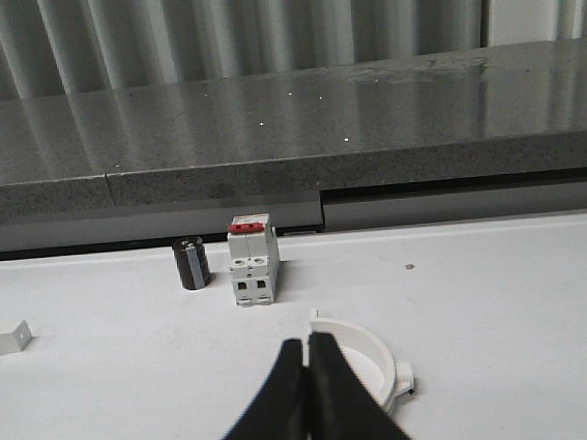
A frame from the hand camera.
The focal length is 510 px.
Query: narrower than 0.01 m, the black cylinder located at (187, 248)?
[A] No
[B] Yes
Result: A
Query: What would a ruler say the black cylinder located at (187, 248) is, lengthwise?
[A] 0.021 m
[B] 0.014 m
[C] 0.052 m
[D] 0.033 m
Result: C
